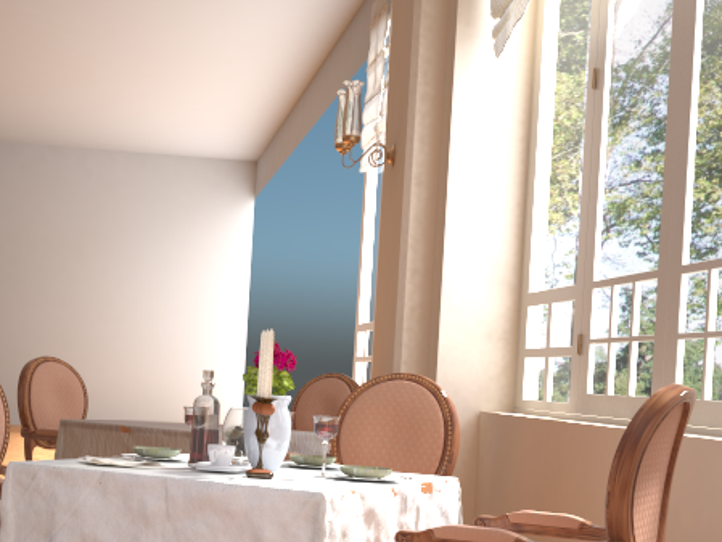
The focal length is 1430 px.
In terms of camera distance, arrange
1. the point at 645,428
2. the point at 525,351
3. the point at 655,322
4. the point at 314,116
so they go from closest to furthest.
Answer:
the point at 645,428 < the point at 655,322 < the point at 525,351 < the point at 314,116

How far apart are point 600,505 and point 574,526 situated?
1421 mm

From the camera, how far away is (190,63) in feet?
47.6

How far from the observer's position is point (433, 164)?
6.39m

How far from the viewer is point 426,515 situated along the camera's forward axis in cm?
328

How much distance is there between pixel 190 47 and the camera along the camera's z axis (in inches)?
543

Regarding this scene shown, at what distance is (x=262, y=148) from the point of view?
19.6 meters

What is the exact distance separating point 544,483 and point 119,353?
15.7m

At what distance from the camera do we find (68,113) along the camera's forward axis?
17670mm

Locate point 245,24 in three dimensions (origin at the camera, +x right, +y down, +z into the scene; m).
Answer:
(-1.03, -2.18, 12.81)

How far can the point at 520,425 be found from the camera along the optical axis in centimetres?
554

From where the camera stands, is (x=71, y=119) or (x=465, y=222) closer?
(x=465, y=222)

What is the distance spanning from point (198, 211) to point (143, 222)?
0.80 m

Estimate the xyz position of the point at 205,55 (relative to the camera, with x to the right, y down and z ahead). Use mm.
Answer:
(-1533, -2104, 14106)

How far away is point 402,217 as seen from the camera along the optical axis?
6.38m

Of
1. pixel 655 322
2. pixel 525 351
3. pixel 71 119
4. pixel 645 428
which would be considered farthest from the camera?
pixel 71 119

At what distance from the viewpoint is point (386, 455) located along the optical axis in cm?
407

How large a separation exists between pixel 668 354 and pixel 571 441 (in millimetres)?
561

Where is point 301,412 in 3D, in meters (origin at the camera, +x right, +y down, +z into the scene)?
(-0.27, 0.65, 6.54)

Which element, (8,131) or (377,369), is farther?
(8,131)

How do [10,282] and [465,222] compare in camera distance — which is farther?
[10,282]

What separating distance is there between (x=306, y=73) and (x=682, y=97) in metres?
10.3

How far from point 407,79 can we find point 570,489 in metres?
2.32
